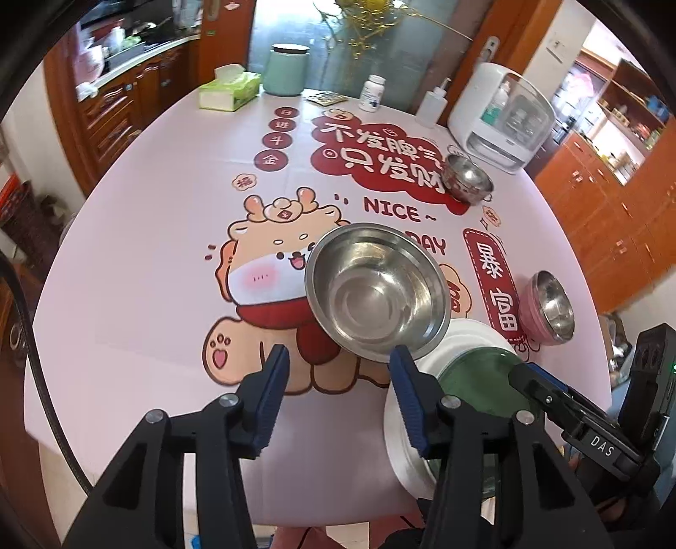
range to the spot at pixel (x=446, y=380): 23.7 centimetres
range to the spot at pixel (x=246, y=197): 32.3 centimetres
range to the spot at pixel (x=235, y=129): 40.2 centimetres
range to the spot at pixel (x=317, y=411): 22.3 centimetres
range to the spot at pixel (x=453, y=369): 24.3 centimetres
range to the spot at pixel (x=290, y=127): 43.8 centimetres
